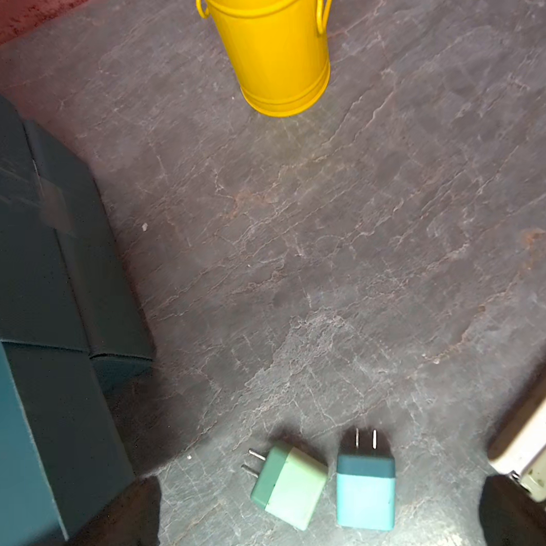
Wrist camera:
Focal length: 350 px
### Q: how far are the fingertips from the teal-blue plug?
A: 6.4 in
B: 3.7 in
A

